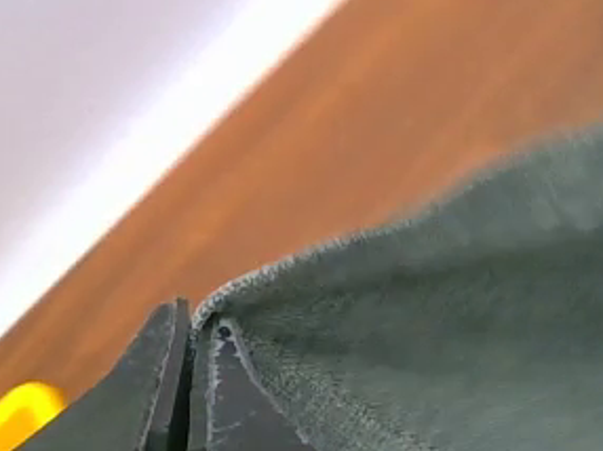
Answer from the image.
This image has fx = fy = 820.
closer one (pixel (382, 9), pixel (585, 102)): Pixel (585, 102).
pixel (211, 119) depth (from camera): 55.1 centimetres.
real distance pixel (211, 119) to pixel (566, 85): 22.5 centimetres.
